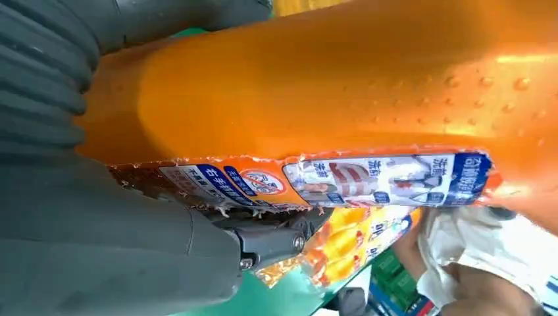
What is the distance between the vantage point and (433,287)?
2.151ft

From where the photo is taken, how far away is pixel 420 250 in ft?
2.348

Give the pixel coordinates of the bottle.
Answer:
(329, 99)

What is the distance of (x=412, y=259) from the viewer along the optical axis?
2.387 ft
